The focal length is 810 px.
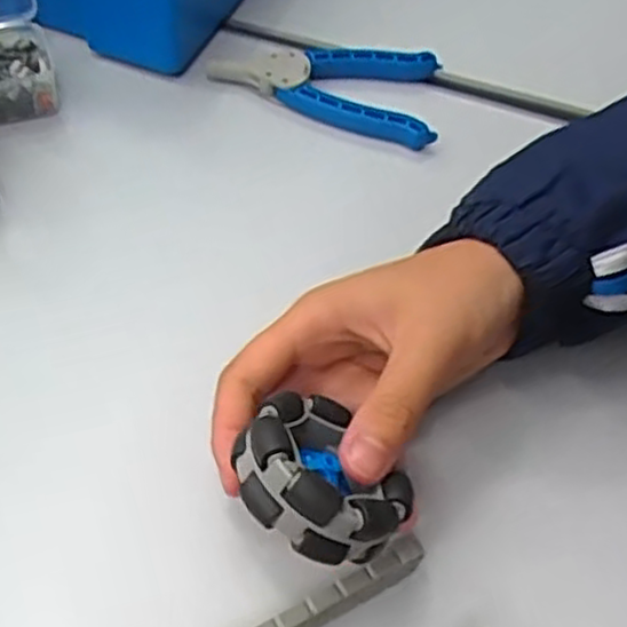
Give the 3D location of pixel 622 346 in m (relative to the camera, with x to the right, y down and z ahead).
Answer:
(0.140, 0.015, 0.385)

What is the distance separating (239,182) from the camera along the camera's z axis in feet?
1.454

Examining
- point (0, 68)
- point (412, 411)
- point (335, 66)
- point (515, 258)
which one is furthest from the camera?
point (335, 66)

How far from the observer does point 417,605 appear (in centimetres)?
30.2

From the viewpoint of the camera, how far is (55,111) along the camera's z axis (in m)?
0.439

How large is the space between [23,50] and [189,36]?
0.099 metres

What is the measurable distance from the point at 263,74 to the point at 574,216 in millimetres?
204

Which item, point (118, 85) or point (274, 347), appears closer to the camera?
point (274, 347)

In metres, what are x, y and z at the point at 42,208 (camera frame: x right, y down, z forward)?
(-0.140, -0.054, 0.410)

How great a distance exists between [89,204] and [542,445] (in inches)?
9.88

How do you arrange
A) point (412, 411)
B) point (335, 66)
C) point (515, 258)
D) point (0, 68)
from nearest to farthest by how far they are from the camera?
point (412, 411) < point (515, 258) < point (0, 68) < point (335, 66)

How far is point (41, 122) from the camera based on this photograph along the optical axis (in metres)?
0.435

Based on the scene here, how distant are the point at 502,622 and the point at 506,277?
128mm

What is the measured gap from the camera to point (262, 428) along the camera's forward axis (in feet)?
0.866

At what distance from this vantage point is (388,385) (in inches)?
11.32

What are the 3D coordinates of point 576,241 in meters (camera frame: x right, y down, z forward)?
(0.100, -0.027, 0.324)

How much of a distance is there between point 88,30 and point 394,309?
28.6 centimetres

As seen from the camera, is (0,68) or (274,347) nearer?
(274,347)

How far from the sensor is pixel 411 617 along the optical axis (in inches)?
11.81

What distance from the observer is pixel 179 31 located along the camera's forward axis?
47.4cm

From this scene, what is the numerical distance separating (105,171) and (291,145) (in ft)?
0.336

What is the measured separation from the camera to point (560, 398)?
0.371 m

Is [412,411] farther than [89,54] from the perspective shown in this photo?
No
